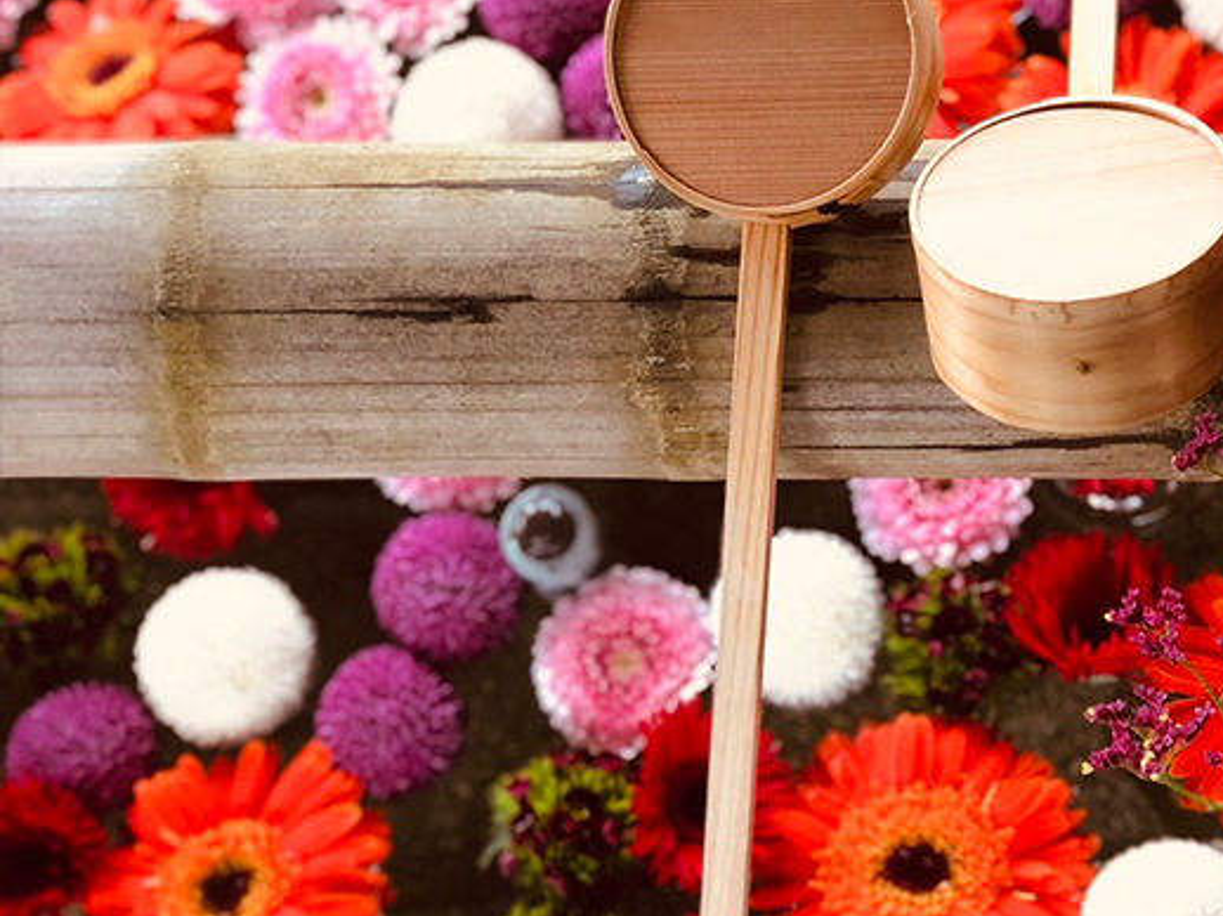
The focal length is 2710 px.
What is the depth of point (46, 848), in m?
0.87
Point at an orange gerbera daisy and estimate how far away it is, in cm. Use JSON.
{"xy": [929, 874], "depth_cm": 81.4}
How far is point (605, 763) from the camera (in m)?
0.87
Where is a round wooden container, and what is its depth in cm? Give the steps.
Location: (1082, 263)
Edge pixels: (959, 395), (1207, 128)
Size in the image = sqrt((1207 - 959)^2 + (395 - 128)^2) = 364 px
Real size ≈ 9.7 cm
Depth = focal length * real size / size in the image = 2710 * 9.7 / 364 = 72.2 cm
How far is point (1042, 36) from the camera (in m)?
0.96
